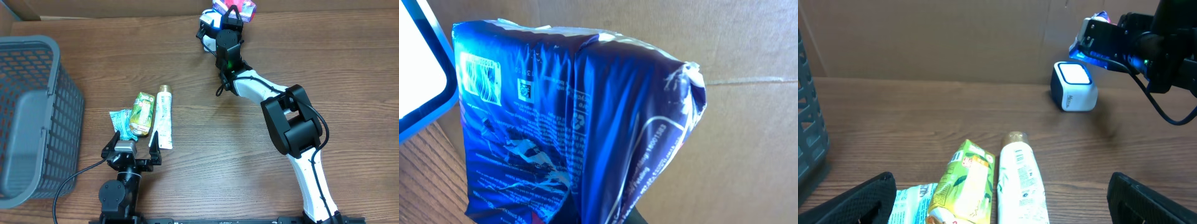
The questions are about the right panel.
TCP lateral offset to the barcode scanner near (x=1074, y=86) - Right: 18 centimetres
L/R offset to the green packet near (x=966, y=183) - Left: 4 centimetres
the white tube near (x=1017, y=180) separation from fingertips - 17 centimetres
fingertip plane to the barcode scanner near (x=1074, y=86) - 39 centimetres
